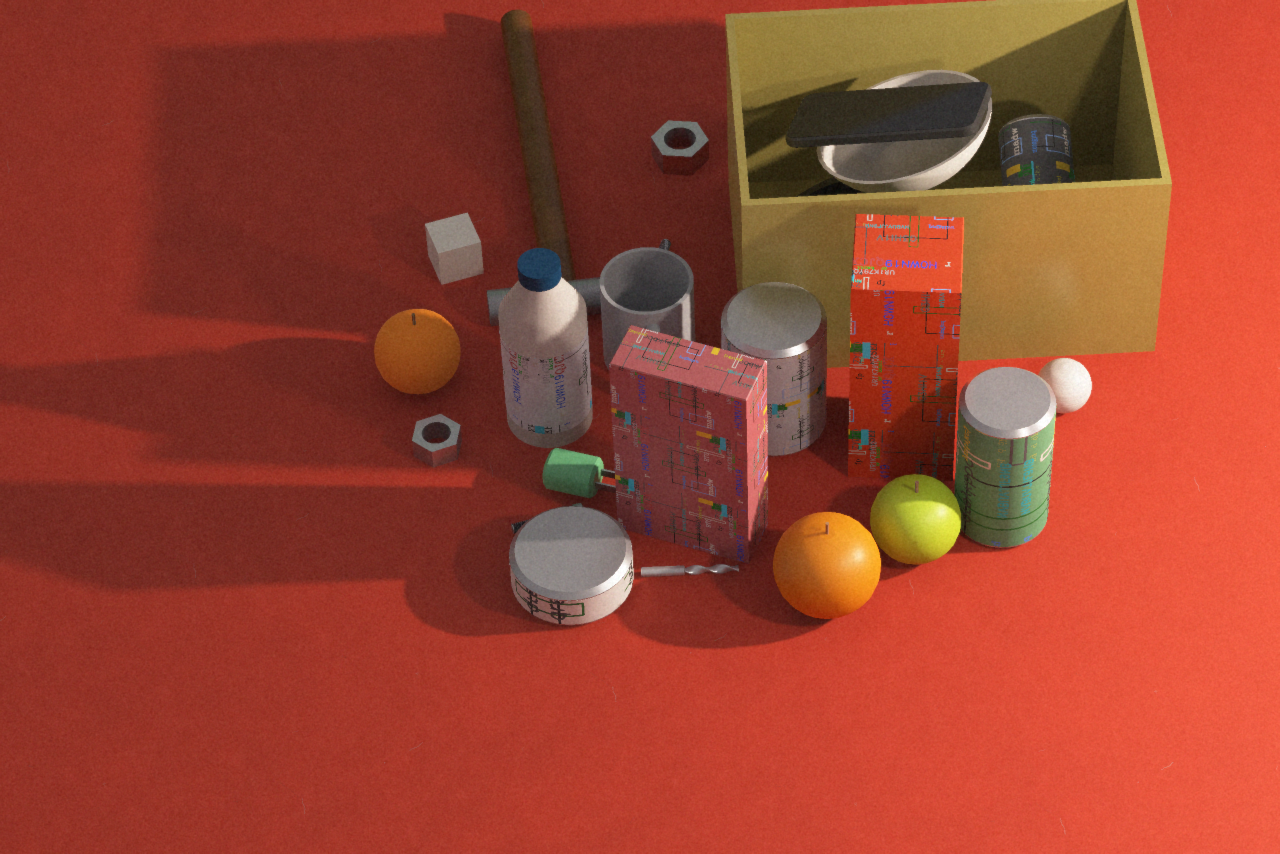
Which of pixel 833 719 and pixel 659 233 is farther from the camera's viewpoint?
pixel 659 233

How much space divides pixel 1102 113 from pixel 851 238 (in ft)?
0.959

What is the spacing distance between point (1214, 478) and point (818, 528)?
0.307 m

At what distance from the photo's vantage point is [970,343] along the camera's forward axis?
8.928 ft

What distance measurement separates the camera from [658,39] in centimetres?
297.9

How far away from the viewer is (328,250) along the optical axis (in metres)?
2.831

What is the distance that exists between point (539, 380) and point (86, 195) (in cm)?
45.3

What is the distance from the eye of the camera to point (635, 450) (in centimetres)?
256.8

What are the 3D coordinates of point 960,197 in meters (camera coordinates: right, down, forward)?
(0.223, -0.160, 2.611)

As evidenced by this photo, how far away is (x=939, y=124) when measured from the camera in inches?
104.83

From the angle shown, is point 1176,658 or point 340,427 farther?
point 340,427

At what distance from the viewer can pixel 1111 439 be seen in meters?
2.679

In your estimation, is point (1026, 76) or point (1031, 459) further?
point (1026, 76)

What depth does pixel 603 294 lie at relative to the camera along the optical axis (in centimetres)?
268.5

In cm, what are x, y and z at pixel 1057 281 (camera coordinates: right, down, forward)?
(29.8, -10.4, 267.7)

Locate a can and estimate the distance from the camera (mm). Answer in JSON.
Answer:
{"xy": [1004, 456], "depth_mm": 2538}

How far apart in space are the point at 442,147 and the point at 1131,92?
0.537m

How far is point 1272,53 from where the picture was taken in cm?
294.5
